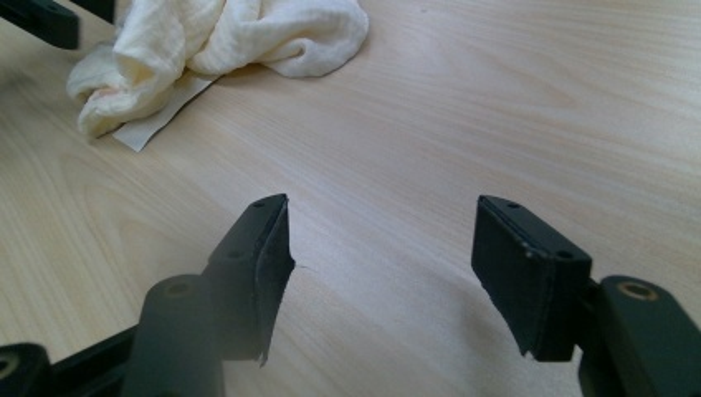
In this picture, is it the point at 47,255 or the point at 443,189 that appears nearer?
the point at 443,189

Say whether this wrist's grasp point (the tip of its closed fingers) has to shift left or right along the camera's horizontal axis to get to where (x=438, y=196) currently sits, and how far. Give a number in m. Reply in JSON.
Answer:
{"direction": "right", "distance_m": 0.028}

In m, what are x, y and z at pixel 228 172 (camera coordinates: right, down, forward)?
(-0.061, -0.013, 0.181)

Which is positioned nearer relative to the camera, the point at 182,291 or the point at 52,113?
the point at 182,291

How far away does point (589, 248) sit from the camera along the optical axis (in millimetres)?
126

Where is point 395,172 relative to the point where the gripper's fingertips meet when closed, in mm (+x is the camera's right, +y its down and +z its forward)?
(12, -18, 48)

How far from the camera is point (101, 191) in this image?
0.192 m

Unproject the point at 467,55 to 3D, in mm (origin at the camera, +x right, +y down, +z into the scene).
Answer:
(64, -77, 195)

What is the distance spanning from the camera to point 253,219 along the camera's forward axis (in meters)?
0.086

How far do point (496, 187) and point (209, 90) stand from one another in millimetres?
179

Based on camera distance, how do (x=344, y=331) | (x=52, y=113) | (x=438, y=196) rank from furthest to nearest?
(x=52, y=113)
(x=438, y=196)
(x=344, y=331)

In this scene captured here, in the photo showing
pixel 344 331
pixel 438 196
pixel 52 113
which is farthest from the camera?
pixel 52 113

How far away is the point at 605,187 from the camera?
13.8cm

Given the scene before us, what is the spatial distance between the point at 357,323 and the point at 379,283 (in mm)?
16

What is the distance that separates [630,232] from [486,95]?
0.283 ft

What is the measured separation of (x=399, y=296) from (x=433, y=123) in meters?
0.086

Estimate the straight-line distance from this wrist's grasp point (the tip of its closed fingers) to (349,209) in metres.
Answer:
0.044

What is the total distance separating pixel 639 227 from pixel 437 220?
0.230ft

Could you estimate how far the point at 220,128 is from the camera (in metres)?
0.201

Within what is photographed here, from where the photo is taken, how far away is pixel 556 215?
135mm

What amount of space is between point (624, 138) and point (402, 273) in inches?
4.29

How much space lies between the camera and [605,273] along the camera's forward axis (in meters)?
0.121

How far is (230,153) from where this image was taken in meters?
0.188

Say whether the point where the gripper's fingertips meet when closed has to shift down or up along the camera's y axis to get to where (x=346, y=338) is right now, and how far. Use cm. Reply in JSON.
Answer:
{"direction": "down", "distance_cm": 4.3}

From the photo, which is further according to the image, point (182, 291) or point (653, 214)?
point (653, 214)

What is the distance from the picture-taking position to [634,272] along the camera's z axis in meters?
0.119

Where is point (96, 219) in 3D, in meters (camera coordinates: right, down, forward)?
(-0.128, 0.011, 0.181)
